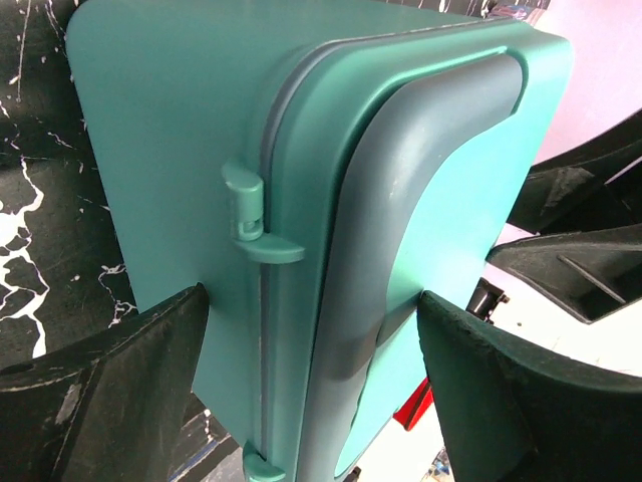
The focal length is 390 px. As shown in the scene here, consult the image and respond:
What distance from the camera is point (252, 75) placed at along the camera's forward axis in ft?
0.294

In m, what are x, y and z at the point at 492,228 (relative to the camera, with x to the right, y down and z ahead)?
(0.083, -0.007, 0.182)

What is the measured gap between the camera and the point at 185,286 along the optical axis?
0.157 meters

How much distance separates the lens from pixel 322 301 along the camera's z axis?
0.103 meters

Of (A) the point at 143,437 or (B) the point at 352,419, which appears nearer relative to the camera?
(A) the point at 143,437

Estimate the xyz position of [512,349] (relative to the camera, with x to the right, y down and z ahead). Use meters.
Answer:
(0.043, 0.023, 0.084)

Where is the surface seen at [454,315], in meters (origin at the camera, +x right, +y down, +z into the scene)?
(0.039, 0.020, 0.109)

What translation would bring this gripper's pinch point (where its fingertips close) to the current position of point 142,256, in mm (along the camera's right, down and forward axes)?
(-78, -13, 33)

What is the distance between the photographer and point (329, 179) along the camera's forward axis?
83 mm

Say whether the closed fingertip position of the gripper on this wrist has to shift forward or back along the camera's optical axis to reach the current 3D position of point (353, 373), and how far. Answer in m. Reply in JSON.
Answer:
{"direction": "back", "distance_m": 0.024}

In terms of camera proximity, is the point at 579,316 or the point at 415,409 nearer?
the point at 579,316

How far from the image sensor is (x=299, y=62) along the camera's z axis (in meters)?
0.085

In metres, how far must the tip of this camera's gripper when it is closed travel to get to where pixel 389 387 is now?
0.063

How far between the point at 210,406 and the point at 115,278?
0.092 metres

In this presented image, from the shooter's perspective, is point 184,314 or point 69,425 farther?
point 184,314

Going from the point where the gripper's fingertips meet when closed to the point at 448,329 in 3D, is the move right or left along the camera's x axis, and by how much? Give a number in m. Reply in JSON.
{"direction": "right", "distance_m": 0.039}

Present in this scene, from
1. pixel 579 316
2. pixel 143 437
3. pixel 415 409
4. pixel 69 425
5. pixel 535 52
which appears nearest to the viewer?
pixel 69 425

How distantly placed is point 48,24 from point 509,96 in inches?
6.60

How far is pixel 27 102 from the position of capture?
6.12 inches

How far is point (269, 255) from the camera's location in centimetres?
9.4

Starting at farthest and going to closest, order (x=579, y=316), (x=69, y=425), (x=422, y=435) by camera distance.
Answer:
(x=422, y=435)
(x=579, y=316)
(x=69, y=425)

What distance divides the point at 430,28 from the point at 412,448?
1.164 metres

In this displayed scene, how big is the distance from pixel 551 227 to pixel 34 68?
0.302m

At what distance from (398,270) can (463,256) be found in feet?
0.218

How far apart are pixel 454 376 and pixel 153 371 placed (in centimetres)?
7.8

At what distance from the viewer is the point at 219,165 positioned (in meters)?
0.102

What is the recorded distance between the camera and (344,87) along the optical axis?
81mm
